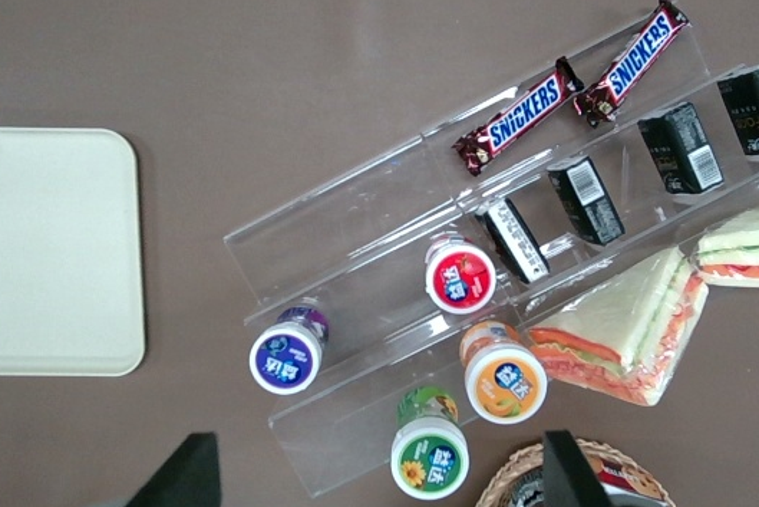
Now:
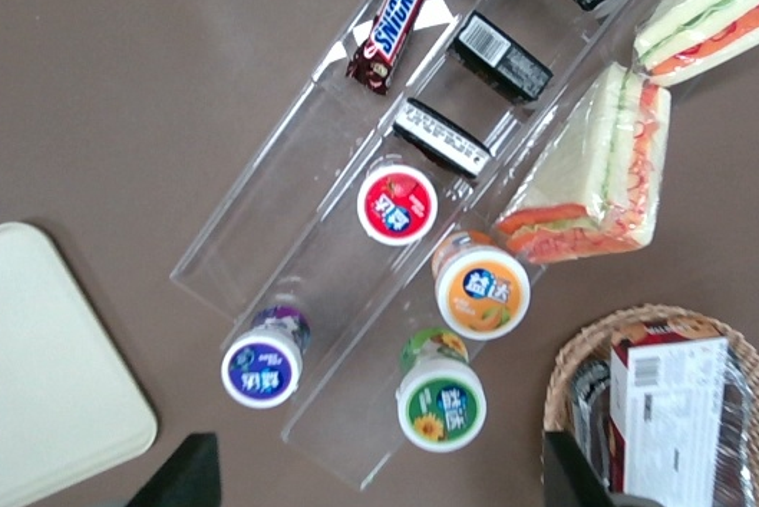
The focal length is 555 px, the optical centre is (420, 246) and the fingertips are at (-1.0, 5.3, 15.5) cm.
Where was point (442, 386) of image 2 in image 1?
[440, 444]
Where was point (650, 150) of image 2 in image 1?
[681, 331]
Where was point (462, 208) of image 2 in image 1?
[508, 303]
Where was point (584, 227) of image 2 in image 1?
[608, 370]
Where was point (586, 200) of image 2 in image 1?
[623, 351]
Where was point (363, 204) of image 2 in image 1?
[435, 267]
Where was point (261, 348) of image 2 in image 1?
[295, 343]
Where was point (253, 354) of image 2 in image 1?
[286, 344]
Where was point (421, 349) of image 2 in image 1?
[426, 403]
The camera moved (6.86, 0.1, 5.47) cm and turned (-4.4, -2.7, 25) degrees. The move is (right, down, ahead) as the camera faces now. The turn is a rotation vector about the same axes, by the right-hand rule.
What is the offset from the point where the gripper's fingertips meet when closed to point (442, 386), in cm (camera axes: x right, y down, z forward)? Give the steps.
In image 1: (440, 444)
Lens distortion: small
Corrected for the turn = (440, 444) rotated by (4.4, 2.7, -25) degrees = (536, 368)
Shift in x = 536 - 442 = 94 px
Pixels from centre = 536 - 420 = 116 px
Depth = (focal length * move right - pixels from centre * move ahead) / shift = (555 * 6.86 - 116 * 5.47) / 94 = (3807.3 - 634.52) / 94 = 3172.78 / 94 = 33.8 cm
Right of the camera = (x - centre x) * depth / focal length = (442 - 420) * 33.8 / 555 = 1.3 cm
Down from the camera = (y - centre y) * depth / focal length = (386 - 246) * 33.8 / 555 = 8.5 cm
From the fingertips = (right, down, depth) - fingertips = (1.3, 8.5, 33.8) - (-1.0, 5.3, 15.5) = (2.3, 3.2, 18.3) cm
Between the fingers? no
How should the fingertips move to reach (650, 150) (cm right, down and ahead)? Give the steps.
In image 1: (681, 331)
Lens distortion: small
Corrected for the turn = (681, 331) rotated by (4.4, 2.7, -25) degrees = (715, 164)
Shift in x = 715 - 650 = 65 px
Pixels from centre = 715 - 420 = 295 px
Depth = (focal length * move right - pixels from centre * move ahead) / shift = (555 * 6.86 - 295 * 5.47) / 65 = (3807.3 - 1613.65) / 65 = 2193.65 / 65 = 33.7 cm
Right of the camera = (x - centre x) * depth / focal length = (650 - 420) * 33.7 / 555 = 14.0 cm
Down from the camera = (y - centre y) * depth / focal length = (150 - 246) * 33.7 / 555 = -5.8 cm
From the fingertips = (right, down, depth) - fingertips = (14.0, -5.8, 33.7) - (-1.0, 5.3, 15.5) = (15.0, -11.1, 18.2) cm
Between the fingers? no
